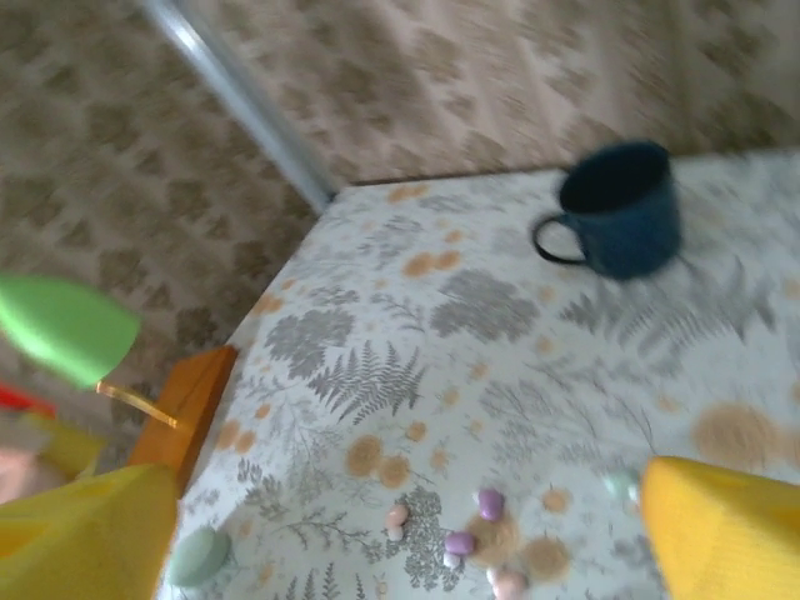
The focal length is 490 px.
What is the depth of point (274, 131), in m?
0.81
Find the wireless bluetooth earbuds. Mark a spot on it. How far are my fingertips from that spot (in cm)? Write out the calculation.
Where the fingertips would meet: at (409, 485), depth ≈ 9.3 cm
Wireless bluetooth earbuds: at (490, 503), depth ≈ 34.9 cm
Forward = object depth − fingertip depth = 34.9 − 9.3 = 25.6 cm
Right of the fingertips ≈ 6.1 cm
Down from the fingertips ≈ 11.0 cm
Straight-line distance = √(forward² + right² + down²) = √(25.6² + 6.1² + 11.0²) = 28.5 cm
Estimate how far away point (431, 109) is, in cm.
61.9
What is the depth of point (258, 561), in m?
0.44
